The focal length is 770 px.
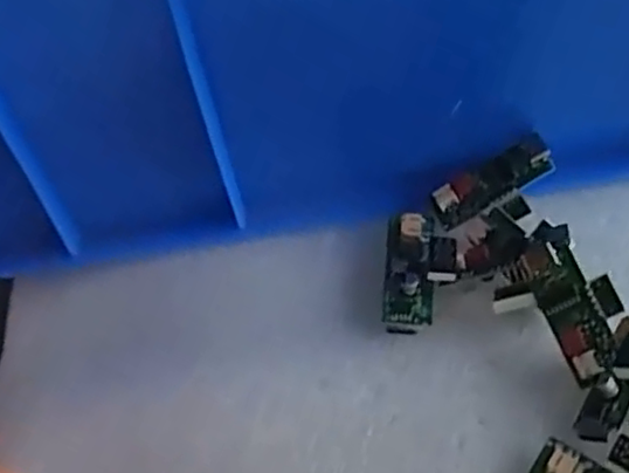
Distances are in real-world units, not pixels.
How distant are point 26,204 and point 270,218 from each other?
0.069m

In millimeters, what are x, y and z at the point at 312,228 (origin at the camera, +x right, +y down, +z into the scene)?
(0, -2, 243)

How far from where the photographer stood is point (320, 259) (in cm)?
23.7

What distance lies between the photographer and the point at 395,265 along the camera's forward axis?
227 millimetres

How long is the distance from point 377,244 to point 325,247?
0.053ft

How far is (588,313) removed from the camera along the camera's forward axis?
19.7cm

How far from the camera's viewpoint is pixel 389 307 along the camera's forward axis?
219mm

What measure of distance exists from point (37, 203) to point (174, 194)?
0.037 m

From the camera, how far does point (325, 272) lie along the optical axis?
0.766 ft

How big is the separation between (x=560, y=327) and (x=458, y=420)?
3.7 centimetres

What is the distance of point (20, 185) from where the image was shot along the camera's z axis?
0.222 metres

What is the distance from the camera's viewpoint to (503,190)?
8.99 inches

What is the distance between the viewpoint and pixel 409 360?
8.36 inches

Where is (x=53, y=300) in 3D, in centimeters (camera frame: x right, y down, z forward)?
(-8.0, 2.0, 24.9)

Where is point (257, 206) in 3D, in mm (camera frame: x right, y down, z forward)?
(-17, -9, 247)

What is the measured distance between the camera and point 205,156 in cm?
22.6

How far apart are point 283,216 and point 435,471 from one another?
9.5 centimetres
